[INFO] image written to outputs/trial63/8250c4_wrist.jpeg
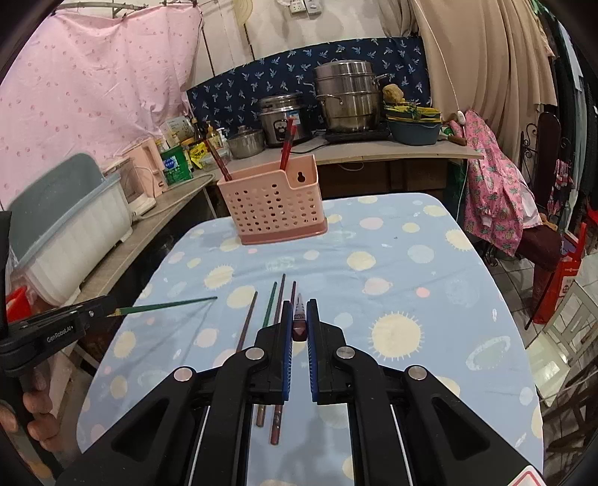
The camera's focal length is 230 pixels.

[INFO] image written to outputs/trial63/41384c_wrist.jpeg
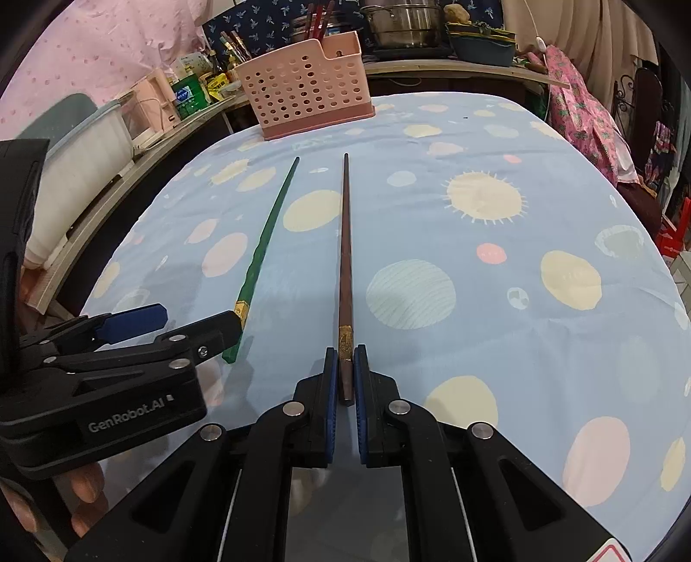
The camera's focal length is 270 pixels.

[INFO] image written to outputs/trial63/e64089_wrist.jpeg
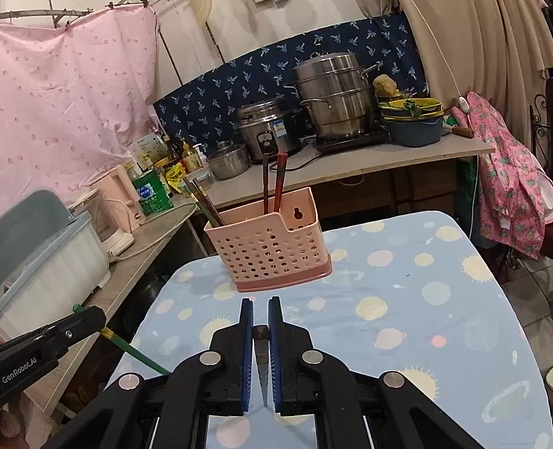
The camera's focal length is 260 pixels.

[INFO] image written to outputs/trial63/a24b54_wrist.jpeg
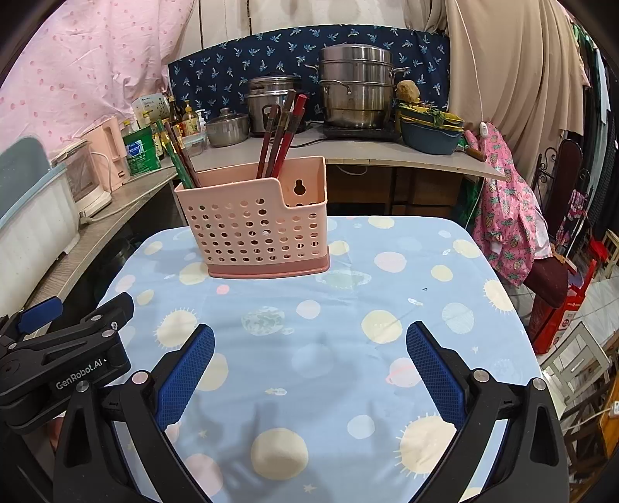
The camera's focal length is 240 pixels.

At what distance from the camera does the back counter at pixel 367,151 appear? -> Approx. 66.9 cm
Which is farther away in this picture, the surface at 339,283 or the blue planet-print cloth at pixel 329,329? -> The surface at 339,283
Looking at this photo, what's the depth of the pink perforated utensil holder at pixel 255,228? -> Approx. 28.4 cm
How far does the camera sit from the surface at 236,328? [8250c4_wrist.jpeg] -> Approx. 31.5 cm
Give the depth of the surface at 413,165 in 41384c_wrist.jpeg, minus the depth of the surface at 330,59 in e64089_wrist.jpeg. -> -55.3 cm
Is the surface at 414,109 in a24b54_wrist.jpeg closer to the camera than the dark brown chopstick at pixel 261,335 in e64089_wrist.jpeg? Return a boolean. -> False
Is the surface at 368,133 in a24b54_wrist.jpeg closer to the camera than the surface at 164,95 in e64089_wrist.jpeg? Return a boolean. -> True
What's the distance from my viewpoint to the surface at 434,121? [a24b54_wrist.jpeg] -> Approx. 57.2 cm
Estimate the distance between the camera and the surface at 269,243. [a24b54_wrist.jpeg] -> Approx. 30.1 cm
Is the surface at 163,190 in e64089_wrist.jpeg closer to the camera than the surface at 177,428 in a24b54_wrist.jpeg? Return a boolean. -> False
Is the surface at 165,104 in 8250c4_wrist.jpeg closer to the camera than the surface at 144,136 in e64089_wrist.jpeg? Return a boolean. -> True
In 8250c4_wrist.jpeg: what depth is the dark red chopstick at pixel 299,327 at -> Approx. 11.2 cm
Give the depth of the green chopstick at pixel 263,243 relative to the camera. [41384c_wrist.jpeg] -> Approx. 19.8 cm
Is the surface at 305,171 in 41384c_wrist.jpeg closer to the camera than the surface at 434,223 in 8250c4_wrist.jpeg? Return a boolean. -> True
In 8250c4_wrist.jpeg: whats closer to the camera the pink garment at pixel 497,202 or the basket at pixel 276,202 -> The basket
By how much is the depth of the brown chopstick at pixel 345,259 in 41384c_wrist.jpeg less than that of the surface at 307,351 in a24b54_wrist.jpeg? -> 7.7 cm
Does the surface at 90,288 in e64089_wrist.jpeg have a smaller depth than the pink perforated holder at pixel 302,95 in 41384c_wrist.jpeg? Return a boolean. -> False
